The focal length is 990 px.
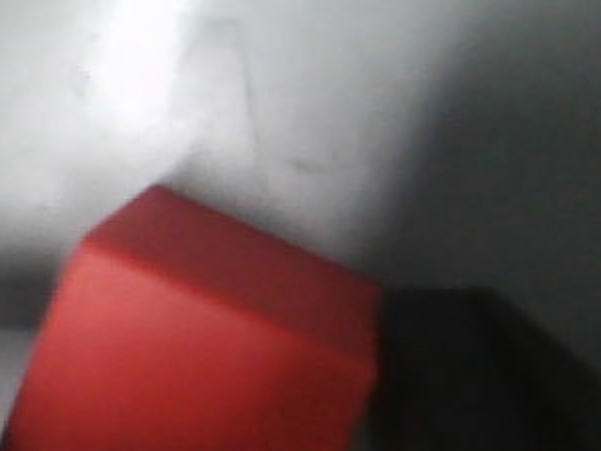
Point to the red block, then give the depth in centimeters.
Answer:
[181,421], 11.2 centimeters

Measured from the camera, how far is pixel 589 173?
14.4 cm

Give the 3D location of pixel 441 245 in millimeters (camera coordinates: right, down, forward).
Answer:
(20, 3, 148)

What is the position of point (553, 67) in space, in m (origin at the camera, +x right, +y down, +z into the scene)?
(0.035, -0.022, 0.142)

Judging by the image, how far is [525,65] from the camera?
14.2 centimetres

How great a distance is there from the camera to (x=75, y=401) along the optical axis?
0.362ft

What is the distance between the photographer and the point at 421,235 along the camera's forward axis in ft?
0.487

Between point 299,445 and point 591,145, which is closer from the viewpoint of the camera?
point 299,445

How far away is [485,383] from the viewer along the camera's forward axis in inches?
4.01

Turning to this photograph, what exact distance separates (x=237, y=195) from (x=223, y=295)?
0.042 m

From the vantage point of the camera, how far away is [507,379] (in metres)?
0.103

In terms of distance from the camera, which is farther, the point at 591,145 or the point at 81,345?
the point at 591,145

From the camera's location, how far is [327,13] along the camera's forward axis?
0.474 feet

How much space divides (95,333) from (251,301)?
0.018 m

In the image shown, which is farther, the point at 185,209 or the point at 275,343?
the point at 185,209

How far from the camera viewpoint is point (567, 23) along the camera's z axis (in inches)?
5.53

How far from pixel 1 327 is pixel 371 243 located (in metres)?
0.060
